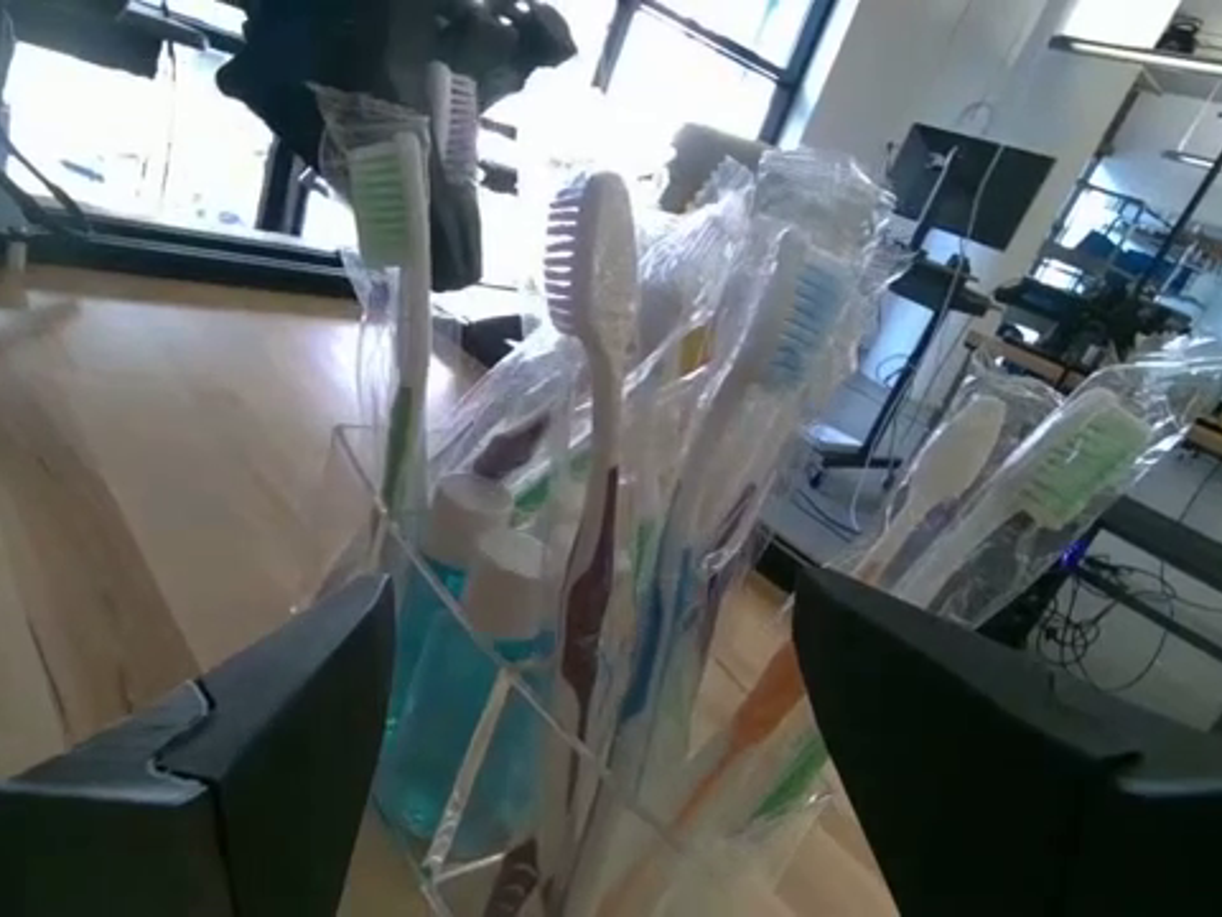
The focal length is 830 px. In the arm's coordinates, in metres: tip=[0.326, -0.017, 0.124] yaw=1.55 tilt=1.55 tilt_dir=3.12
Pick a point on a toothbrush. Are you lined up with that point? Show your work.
Toothbrush: at (388, 164)
Spot straight below the gripper: below the image
Error right in the image ≈ -0.054 m
Error up in the image ≈ 0.094 m
Image right, in the arm's axes = (cos(yaw), sin(yaw)) = (cos(1.55), sin(1.55)) = (0.021, 1.000)
Image up, in the arm's axes = (-sin(yaw), cos(yaw)) = (-1.000, 0.021)
Move = error right × image right + error up × image up = -0.054 × (0.021, 1.000) + 0.094 × (-1.000, 0.021) = (-0.095, -0.052) m
Target = tip + move = (0.326, -0.017) + (-0.095, -0.052) = (0.231, -0.069) m
Length of the move = √((-0.095)² + (-0.052)²) = 0.108 m
Lined up (within 0.02 m)? 0.108 ≥ 0.02, so no
